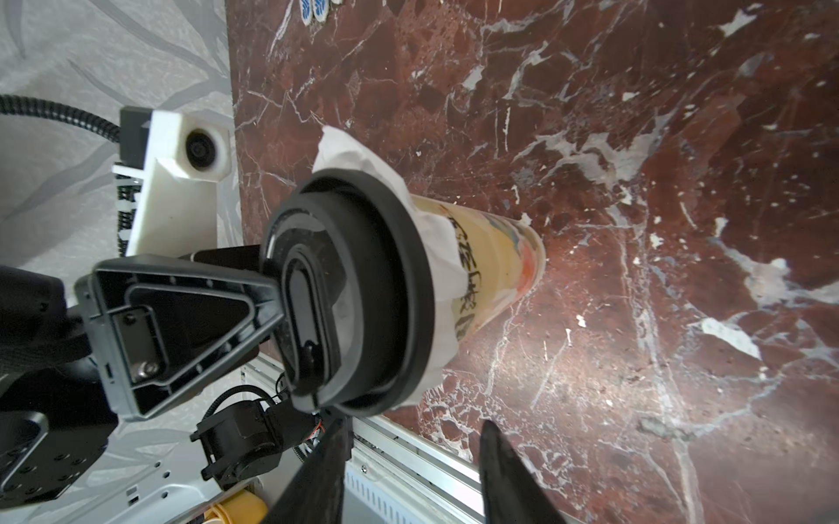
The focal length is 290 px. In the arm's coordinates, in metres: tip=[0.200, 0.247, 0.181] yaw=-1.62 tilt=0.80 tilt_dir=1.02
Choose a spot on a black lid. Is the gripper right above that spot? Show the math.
Black lid: at (345, 259)
Where the gripper would land: (566, 316)
Offset right in the picture ≈ -0.015 m
Offset up in the picture ≈ 0.052 m
Picture right, in the arm's axes = (cos(yaw), sin(yaw)) = (cos(-1.62), sin(-1.62)) = (-0.049, -0.999)
Picture up, in the arm's axes = (-sin(yaw), cos(yaw)) = (0.999, -0.049)
Move = offset right × picture right + offset up × picture up = -0.015 × (-0.049, -0.999) + 0.052 × (0.999, -0.049) = (0.053, 0.012) m
Goal = tip + move = (0.200, 0.247) + (0.053, 0.012) = (0.253, 0.259) m
Length of the move = √(0.053² + 0.012²) = 0.054 m
Lined up (within 0.02 m)? 0.054 ≥ 0.02, so no
